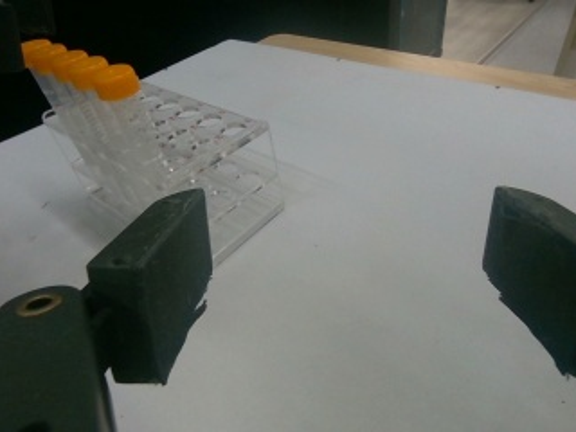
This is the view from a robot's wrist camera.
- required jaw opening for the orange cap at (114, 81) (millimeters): 20
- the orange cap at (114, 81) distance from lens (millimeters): 193
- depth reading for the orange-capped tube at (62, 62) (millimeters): 220
